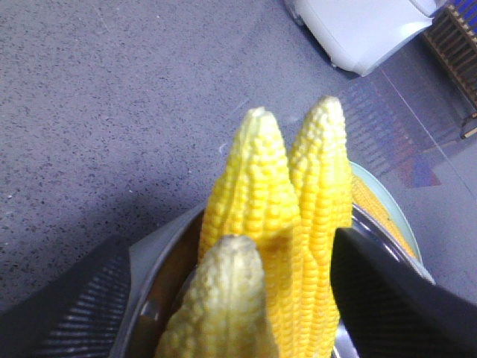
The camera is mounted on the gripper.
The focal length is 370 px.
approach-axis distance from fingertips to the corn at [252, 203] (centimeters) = 2.1
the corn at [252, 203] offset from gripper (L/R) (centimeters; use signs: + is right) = 0.8
